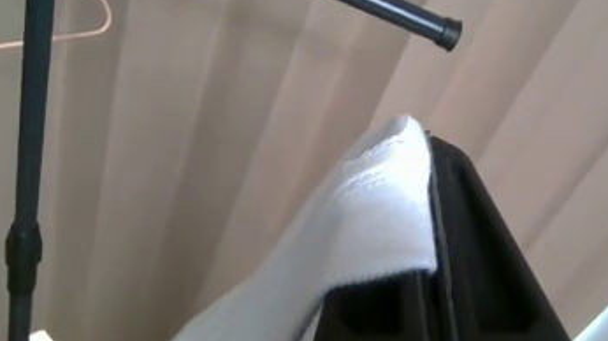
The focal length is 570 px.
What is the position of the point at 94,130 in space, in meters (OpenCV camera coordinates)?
(-0.345, -0.066, 0.998)

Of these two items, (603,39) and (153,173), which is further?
(153,173)

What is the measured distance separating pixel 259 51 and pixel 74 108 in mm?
334

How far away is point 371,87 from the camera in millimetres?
881

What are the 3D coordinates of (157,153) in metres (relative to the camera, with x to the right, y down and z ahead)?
(-0.250, -0.030, 1.029)

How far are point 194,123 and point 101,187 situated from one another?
0.684 feet

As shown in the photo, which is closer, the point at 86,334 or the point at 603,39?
the point at 603,39

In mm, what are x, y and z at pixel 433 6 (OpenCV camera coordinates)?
(178, -226, 772)

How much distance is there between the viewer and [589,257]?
1019 mm

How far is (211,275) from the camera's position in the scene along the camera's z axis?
1168 millimetres

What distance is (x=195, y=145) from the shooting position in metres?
1.021

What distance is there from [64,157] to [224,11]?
1.360ft

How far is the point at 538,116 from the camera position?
85.5 centimetres

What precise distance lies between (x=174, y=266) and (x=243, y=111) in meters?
0.422

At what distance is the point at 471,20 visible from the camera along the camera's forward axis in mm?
776

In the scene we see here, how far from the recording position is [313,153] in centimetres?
97.7

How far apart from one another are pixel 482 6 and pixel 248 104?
393mm

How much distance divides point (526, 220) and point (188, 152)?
24.05 inches

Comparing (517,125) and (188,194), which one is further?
(188,194)

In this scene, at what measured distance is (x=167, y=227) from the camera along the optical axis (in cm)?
115.0

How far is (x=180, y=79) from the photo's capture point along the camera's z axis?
0.936 meters

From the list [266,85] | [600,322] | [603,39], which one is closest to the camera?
[603,39]

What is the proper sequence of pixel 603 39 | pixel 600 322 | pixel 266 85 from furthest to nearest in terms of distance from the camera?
pixel 600 322
pixel 266 85
pixel 603 39
